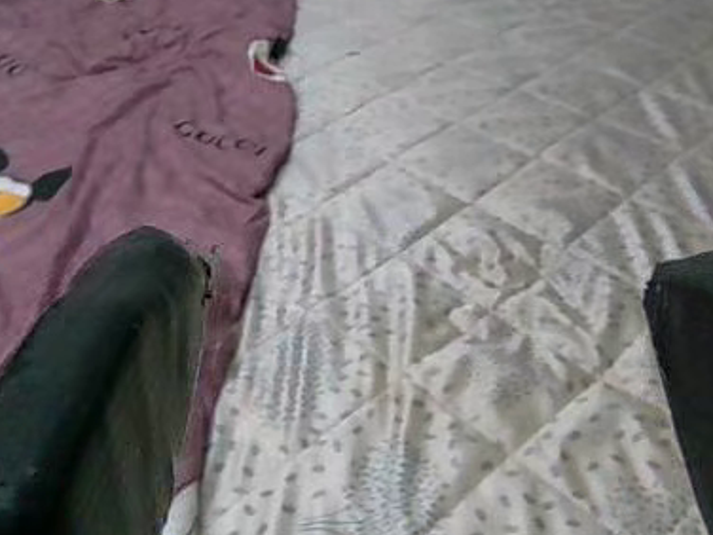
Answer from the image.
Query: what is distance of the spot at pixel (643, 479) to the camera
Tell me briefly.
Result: From the viewpoint of this photo, the spot at pixel (643, 479) is 19.1 in away.
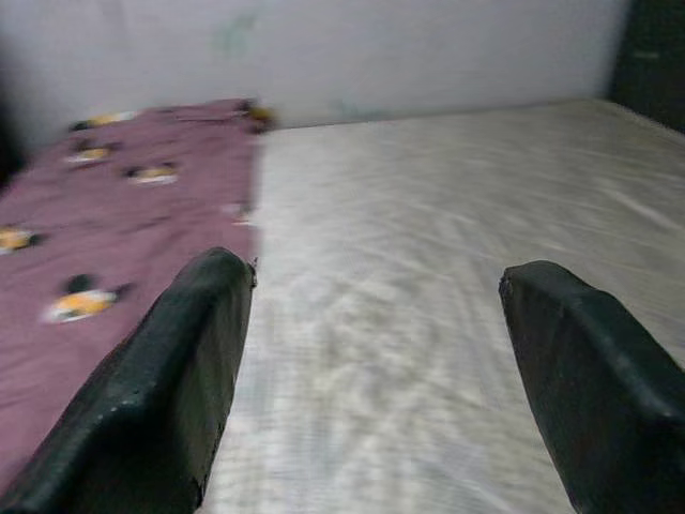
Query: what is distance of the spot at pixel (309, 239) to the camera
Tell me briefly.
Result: From the viewpoint of this photo, the spot at pixel (309, 239) is 33.8 in away.
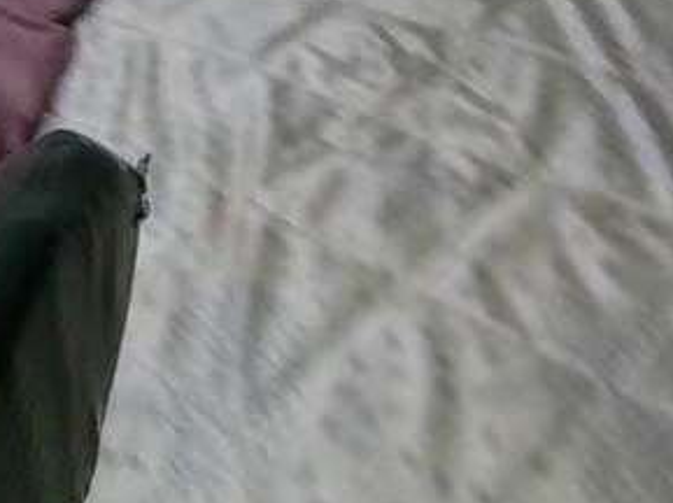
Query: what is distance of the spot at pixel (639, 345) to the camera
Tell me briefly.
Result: From the viewpoint of this photo, the spot at pixel (639, 345) is 15.0 in away.
